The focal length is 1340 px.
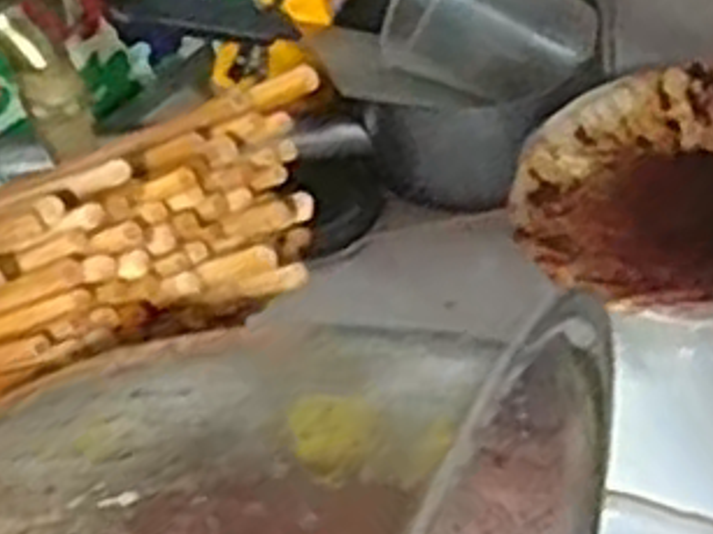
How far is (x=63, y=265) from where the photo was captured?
1.108ft

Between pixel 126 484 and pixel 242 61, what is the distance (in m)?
0.585

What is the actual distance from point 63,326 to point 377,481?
0.135 meters

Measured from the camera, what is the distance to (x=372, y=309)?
2.388 feet

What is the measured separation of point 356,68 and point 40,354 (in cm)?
48.2

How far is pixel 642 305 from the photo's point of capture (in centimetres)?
62.5

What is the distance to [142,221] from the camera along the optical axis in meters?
0.346

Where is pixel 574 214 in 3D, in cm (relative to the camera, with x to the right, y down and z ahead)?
(11.1, -2.7, 68.3)

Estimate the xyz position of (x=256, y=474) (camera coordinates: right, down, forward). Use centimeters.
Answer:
(-1.6, 3.3, 21.8)

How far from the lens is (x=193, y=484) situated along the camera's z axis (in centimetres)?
21.9

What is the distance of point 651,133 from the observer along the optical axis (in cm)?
74.4

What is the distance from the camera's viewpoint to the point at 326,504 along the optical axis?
0.210 meters

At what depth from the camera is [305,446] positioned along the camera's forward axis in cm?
22.3

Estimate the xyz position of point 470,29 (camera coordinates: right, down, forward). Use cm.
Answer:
(6.6, -13.5, 77.5)

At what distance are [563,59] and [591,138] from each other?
68mm

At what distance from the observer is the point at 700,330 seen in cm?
61.0

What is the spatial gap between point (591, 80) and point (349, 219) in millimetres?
180
